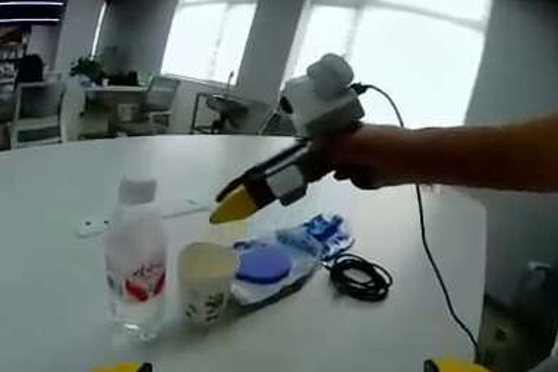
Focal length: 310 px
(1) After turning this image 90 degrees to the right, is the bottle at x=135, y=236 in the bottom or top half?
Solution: top
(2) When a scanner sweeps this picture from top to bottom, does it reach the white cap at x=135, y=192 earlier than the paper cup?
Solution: yes
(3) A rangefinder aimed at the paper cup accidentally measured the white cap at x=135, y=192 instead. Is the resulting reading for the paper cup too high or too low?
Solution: too low
